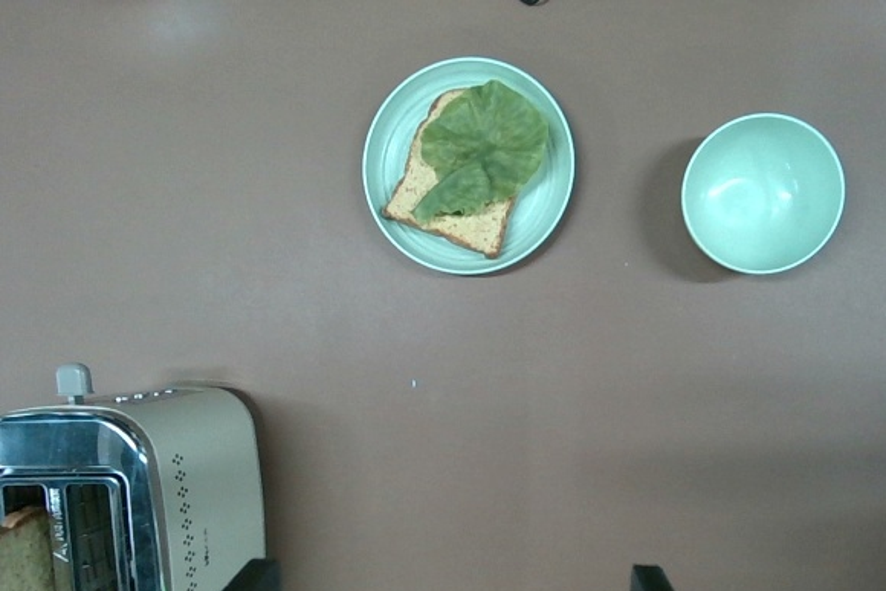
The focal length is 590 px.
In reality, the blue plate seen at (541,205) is 19.9 centimetres wide.
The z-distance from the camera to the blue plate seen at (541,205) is 56.0 centimetres.
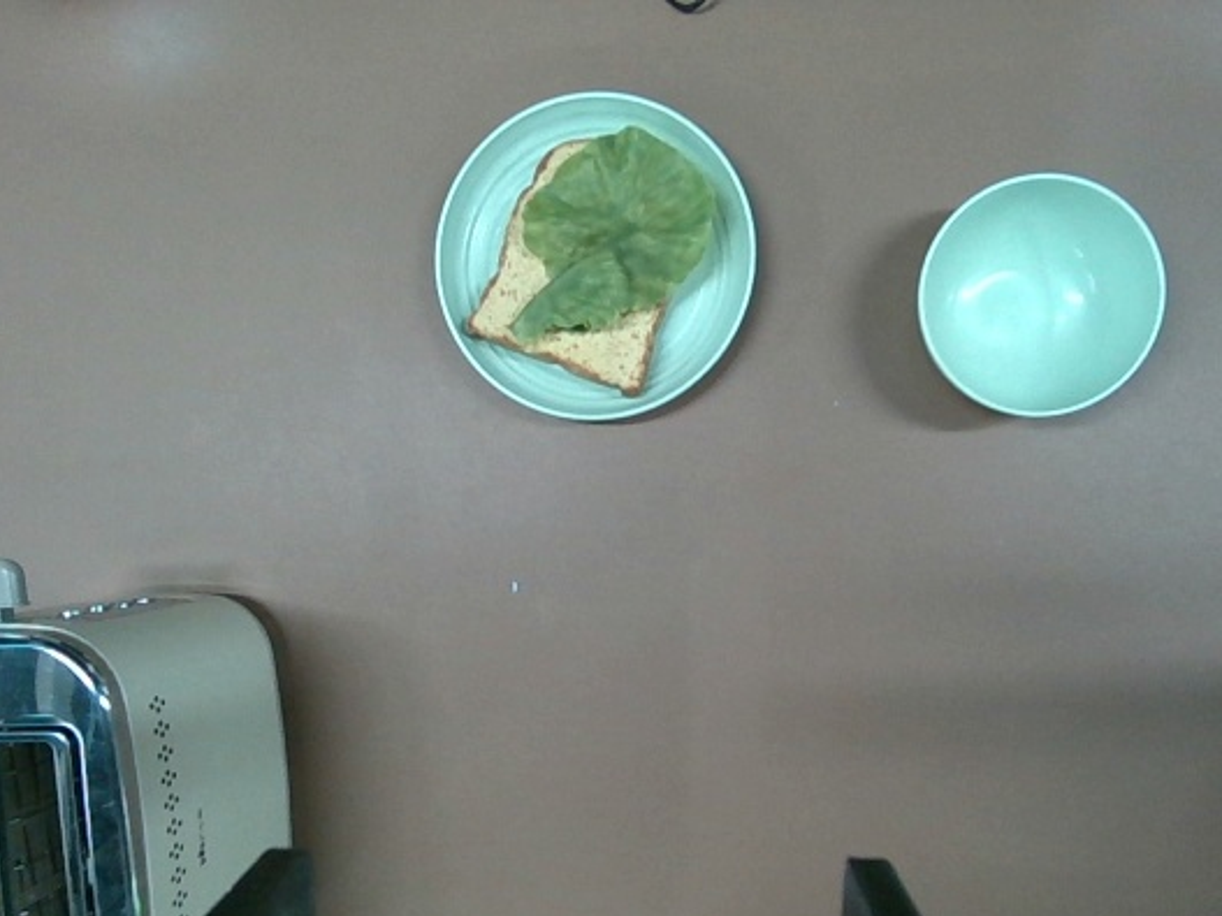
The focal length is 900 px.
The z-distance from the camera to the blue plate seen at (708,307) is 56.2 centimetres.
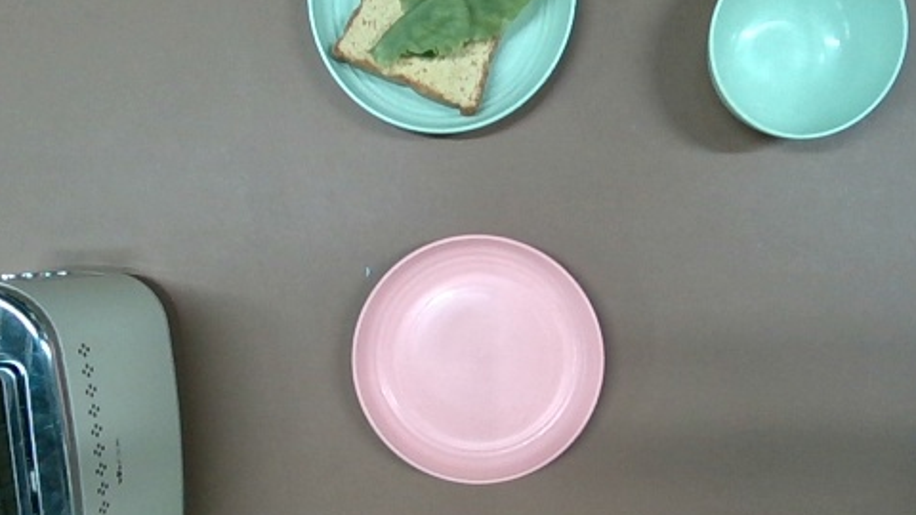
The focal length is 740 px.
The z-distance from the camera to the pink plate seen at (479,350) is 60.7 centimetres.
